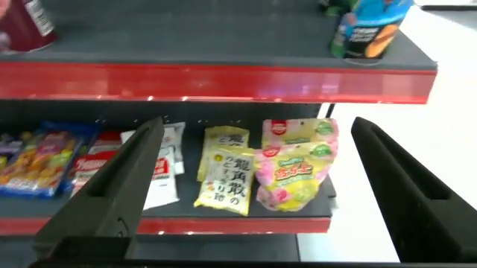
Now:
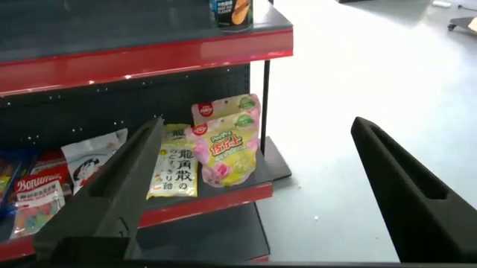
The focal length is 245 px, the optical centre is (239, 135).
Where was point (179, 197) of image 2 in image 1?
[229, 212]
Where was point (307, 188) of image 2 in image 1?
[349, 215]
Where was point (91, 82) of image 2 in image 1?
[184, 97]
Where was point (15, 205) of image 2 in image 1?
[72, 181]
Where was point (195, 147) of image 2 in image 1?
[260, 168]
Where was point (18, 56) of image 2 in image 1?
[116, 58]
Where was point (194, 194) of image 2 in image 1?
[245, 212]
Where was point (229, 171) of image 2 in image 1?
[289, 198]
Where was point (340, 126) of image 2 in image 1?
hidden
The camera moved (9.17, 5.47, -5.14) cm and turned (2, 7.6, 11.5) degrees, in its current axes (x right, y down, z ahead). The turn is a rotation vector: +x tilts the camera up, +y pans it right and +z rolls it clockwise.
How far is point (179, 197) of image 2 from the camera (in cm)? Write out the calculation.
Same point in image 1: (229, 212)
Lens distortion: small
With the camera's turn undone = (229, 212) rotated by (-2, -7.6, -11.5) degrees = (213, 226)
Disparity in x = 213 - 179 = 34 px
Pixels from centre = 213 - 239 = -26 px
Depth = (focal length · move right - pixels from centre · move ahead) / disparity = (245 · 9.17 - (-26) · (-5.14)) / 34 = (2246.65 - 133.64) / 34 = 2113.01 / 34 = 62.1 cm
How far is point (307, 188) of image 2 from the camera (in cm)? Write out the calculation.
Same point in image 1: (349, 215)
Lens distortion: small
With the camera's turn undone = (349, 215) rotated by (-2, -7.6, -11.5) degrees = (327, 201)
Disparity in x = 327 - 307 = 20 px
Pixels from centre = 327 - 239 = 88 px
Depth = (focal length · move right - pixels from centre · move ahead) / disparity = (245 · 9.17 - 88 · (-5.14)) / 20 = (2246.65 - (-452.32)) / 20 = 2698.97 / 20 = 134.9 cm
